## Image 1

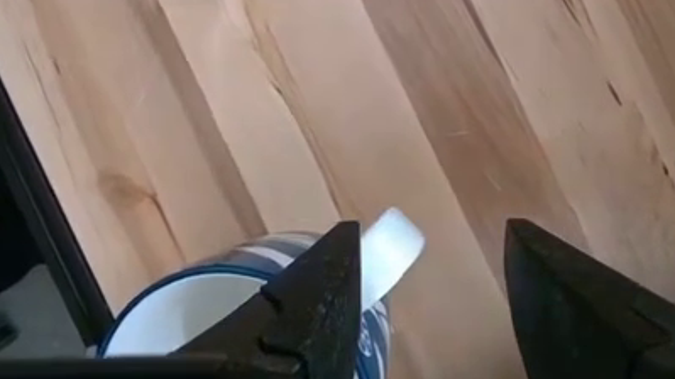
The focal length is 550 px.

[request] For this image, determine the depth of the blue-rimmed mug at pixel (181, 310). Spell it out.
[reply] Eighteen centimetres.
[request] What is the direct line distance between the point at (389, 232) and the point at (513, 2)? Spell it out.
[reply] Thirteen centimetres.
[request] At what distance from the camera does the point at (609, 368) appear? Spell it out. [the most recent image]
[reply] Six centimetres.
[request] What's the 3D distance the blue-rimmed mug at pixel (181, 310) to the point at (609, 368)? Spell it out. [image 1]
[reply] Fifteen centimetres.
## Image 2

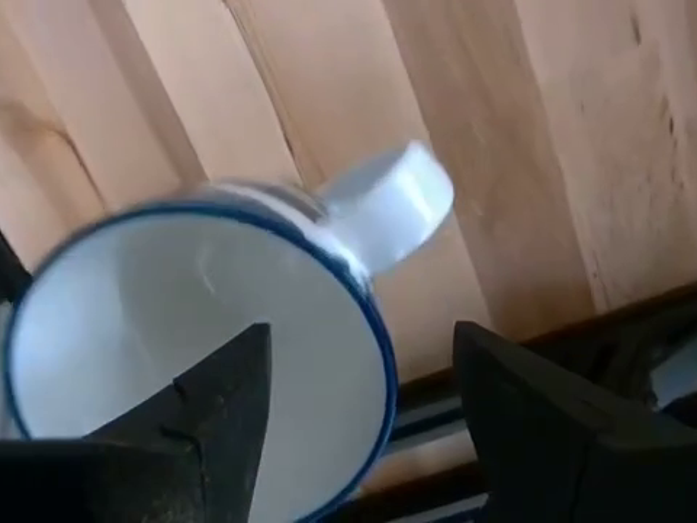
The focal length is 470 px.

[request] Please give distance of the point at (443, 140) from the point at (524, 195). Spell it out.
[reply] Four centimetres.
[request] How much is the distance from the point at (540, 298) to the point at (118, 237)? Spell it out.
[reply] Eighteen centimetres.
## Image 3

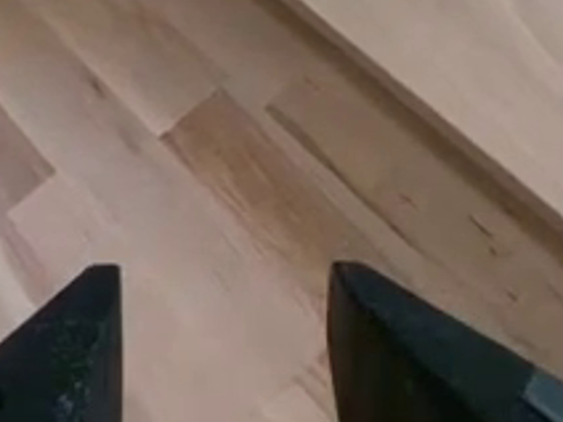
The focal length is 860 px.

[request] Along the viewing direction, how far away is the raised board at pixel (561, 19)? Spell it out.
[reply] Thirty-five centimetres.
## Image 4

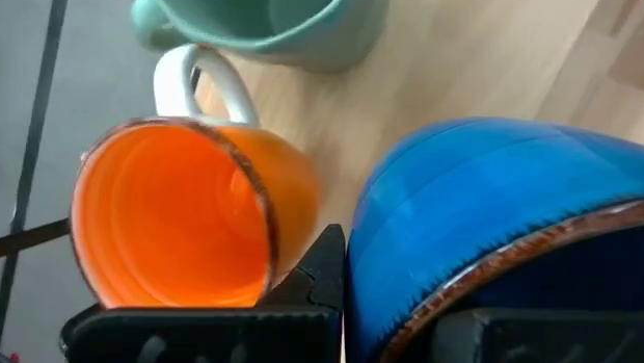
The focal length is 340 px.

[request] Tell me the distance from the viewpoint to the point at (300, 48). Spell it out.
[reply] Twelve centimetres.
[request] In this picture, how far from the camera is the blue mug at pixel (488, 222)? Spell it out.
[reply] Six centimetres.
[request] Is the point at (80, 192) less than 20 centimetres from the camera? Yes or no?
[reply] Yes.
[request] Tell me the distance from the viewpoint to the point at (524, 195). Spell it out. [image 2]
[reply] Twenty centimetres.
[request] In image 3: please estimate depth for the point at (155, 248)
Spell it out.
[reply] Thirty-seven centimetres.
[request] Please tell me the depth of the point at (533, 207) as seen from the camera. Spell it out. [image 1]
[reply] Twenty-four centimetres.
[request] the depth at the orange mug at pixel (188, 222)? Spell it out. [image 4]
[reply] Seventeen centimetres.
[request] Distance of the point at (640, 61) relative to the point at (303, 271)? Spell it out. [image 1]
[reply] Twenty-one centimetres.
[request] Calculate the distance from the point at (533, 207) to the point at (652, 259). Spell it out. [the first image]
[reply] Six centimetres.
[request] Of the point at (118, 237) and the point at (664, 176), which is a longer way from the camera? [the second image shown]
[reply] The point at (664, 176).
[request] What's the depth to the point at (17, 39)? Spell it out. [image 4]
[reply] One hundred thirty-seven centimetres.
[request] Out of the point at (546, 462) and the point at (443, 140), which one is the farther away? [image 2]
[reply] The point at (443, 140).
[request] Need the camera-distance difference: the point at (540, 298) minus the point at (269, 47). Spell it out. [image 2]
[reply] Three centimetres.
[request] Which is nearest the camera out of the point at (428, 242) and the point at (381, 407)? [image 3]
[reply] The point at (381, 407).
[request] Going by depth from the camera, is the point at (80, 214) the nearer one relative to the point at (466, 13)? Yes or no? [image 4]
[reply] Yes.
